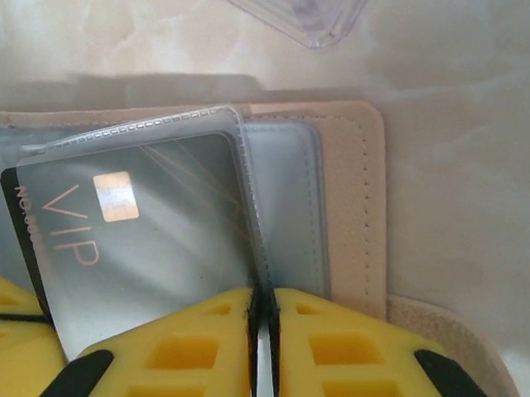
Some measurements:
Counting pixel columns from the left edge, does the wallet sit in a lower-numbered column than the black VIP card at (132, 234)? no
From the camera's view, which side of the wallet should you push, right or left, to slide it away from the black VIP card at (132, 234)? left
